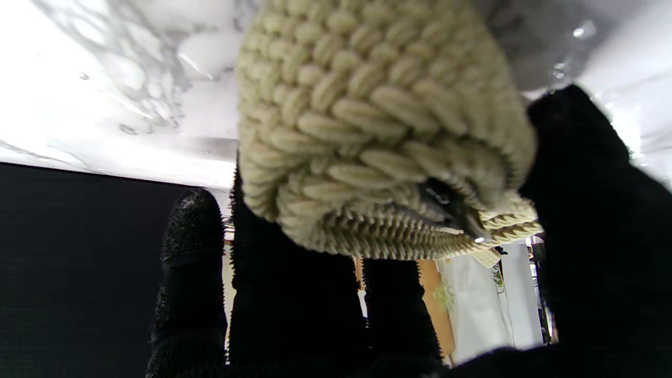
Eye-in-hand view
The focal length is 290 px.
Q: Could you estimate how far the point at column 187, row 344 is from the camera? (Unit: millimeters) A rough figure will do.
A: 95 millimeters
Q: If I drew a straight line from the point at column 187, row 344 to the point at column 147, row 167, how long would it be? (Unit: millimeters) A rough figure will do.
A: 86 millimeters
Q: Would you say the point at column 147, row 167 is behind the point at column 229, row 97, depth-wise, from the camera's view?
A: yep
Q: Could you estimate how far the point at column 96, row 270 is from the camera? (Unit: millimeters) A rough figure will do.
A: 139 millimeters
